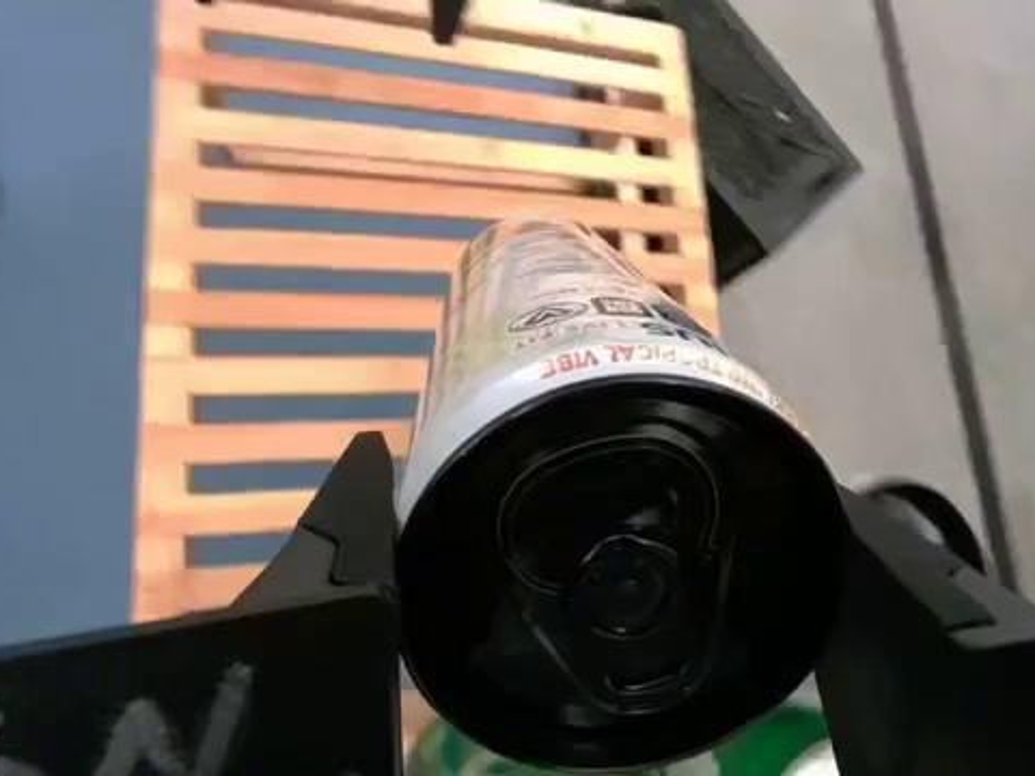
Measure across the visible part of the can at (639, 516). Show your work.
Actual size ≈ 5.5 cm
Edges: (409, 456), (839, 569)
Size in pixels = √((839 − 409)² + (569 − 456)²) = 445 px
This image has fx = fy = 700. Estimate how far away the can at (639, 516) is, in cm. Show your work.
Distance from the camera = focal length × actual size ÷ size in pixels = 700 × 5.5 ÷ 445 = 8.7 cm
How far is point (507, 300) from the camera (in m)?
0.11
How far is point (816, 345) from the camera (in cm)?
161.2
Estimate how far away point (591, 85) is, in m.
0.36
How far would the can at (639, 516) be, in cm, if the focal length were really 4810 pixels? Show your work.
Distance from the camera = focal length × actual size ÷ size in pixels = 4810 × 5.5 ÷ 445 = 59.4 cm
